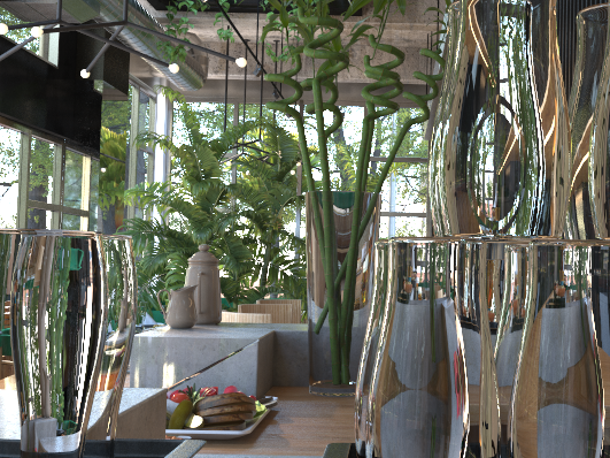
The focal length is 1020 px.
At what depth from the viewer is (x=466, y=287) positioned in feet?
2.49

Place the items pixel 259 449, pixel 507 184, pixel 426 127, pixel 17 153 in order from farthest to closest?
pixel 17 153 > pixel 426 127 > pixel 259 449 > pixel 507 184

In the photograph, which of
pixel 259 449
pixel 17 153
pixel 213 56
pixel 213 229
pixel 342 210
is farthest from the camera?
pixel 213 56

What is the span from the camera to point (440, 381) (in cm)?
74

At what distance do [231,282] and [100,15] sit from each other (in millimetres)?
3413

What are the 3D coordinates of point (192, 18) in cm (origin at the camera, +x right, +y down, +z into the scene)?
(-120, -226, 1117)

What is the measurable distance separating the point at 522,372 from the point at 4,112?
9.06 metres

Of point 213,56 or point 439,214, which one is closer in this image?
point 439,214

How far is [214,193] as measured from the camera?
11.4m

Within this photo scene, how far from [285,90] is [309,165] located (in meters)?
12.7

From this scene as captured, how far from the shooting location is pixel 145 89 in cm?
1453

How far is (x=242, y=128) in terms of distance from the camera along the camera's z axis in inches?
476

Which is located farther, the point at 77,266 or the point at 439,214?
the point at 439,214

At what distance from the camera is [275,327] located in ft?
9.70

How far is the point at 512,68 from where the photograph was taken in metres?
0.75

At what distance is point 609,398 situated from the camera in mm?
720

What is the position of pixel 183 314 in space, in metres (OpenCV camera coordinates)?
(-0.33, 0.23, 2.83)

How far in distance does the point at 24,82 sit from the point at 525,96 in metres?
9.51

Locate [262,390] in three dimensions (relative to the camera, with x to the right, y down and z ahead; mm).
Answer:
(-103, 406, 2610)

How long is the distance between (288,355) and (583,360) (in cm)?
213

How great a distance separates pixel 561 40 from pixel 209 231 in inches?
257

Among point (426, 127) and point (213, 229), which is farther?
point (213, 229)

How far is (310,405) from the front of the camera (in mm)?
2442
